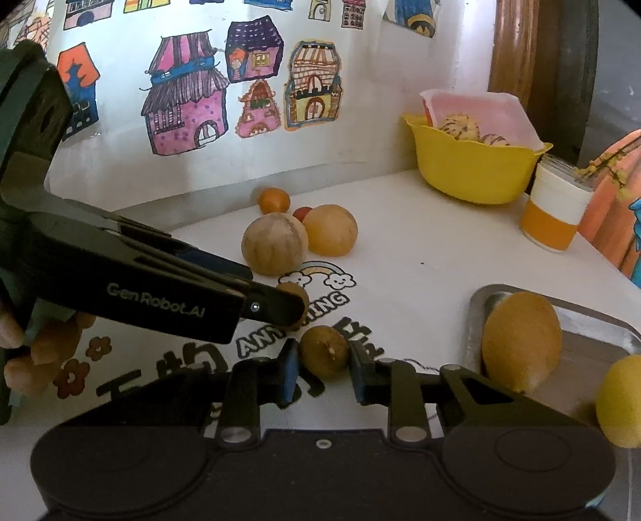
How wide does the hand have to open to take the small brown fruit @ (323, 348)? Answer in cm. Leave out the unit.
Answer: 2.5
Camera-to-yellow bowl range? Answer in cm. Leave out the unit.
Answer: 31.8
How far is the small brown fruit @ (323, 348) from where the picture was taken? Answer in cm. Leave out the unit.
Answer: 13.3
